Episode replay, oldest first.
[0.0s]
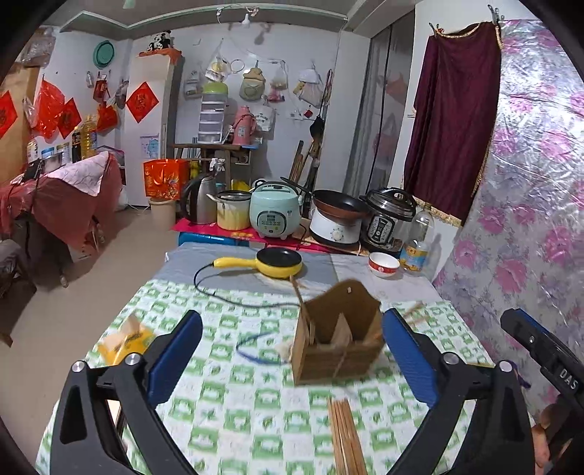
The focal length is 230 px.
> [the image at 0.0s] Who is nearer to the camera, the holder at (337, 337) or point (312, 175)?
It's the holder at (337, 337).
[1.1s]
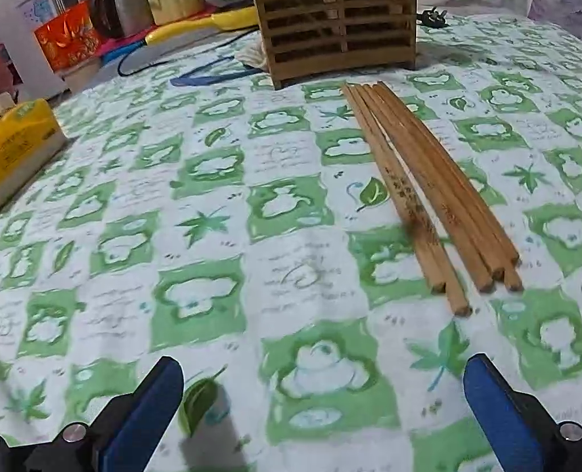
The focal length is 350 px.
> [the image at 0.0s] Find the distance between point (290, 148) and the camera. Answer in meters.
2.24 m.
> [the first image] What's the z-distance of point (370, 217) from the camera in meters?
Maybe 0.94 m.
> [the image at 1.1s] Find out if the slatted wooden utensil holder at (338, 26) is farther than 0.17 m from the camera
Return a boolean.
true
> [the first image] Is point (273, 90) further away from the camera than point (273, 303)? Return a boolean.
true
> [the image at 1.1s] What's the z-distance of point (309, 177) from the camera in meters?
Estimated at 0.20 m.
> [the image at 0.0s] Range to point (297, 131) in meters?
Roughly 2.15 m from the viewpoint.
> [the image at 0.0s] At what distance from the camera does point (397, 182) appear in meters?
About 1.19 m from the camera.
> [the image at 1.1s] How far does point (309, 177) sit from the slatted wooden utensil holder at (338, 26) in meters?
Roughly 0.17 m in a straight line.
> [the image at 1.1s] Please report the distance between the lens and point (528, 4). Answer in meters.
Roughly 0.58 m.
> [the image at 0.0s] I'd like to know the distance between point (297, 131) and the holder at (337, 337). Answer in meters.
About 2.27 m.
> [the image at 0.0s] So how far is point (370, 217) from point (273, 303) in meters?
0.61 m
